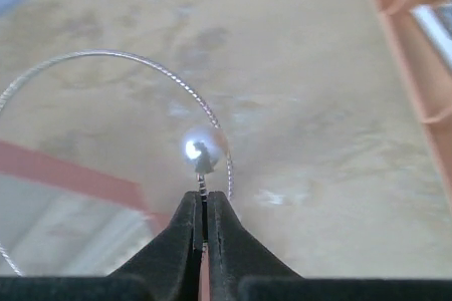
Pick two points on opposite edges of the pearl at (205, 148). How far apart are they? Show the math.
Real span ≈ 1.5 cm
Endpoints: (198, 126), (213, 171)
Span in the image = √((213 − 198)² + (171 − 126)²) = 47 px
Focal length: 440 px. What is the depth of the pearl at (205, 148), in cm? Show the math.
Distance = focal length × real span ÷ span in the image = 440 × 1.5 ÷ 47 = 14.0 cm
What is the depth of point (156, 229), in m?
0.325
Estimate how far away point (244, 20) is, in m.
0.401
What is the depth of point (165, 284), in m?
0.073
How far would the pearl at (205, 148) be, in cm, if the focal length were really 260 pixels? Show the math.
Distance = focal length × real span ÷ span in the image = 260 × 1.5 ÷ 47 = 8.3 cm
